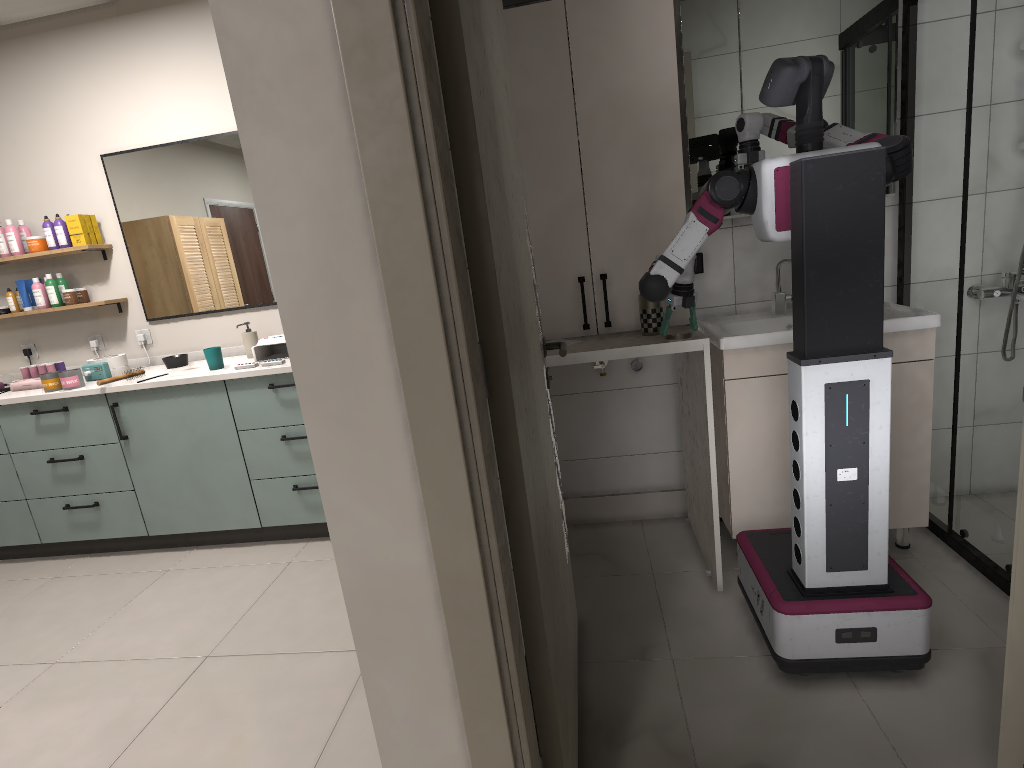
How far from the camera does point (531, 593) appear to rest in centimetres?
101.5

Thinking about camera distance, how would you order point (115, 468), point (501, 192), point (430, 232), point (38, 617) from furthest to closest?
1. point (115, 468)
2. point (38, 617)
3. point (501, 192)
4. point (430, 232)

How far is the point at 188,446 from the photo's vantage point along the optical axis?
2.668 metres

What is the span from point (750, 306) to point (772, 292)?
0.109 m

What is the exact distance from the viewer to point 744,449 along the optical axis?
198.7cm

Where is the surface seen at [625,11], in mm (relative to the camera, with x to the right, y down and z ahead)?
(353, -1159, 1796)

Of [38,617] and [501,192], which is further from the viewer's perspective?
[38,617]

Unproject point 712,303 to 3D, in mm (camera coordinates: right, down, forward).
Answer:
(795, -319, 2289)

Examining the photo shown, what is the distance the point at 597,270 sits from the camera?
1.997 meters

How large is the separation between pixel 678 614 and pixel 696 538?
496 millimetres

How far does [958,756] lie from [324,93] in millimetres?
1802

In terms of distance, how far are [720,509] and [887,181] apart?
127.8 cm

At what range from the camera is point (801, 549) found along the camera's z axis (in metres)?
1.515

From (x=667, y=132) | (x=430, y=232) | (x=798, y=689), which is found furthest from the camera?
(x=667, y=132)

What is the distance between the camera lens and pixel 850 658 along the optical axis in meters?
1.491

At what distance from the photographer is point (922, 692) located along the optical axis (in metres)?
1.462

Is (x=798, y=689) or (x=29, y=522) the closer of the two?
(x=798, y=689)

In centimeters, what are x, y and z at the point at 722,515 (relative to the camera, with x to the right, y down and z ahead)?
(80.5, 50.3, 220.6)

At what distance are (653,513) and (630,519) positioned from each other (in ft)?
0.337

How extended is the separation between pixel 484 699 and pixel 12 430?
2997 mm

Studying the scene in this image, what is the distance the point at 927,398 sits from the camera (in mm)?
1879

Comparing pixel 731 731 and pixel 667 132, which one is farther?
pixel 667 132

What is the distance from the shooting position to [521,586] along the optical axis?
1.014 m
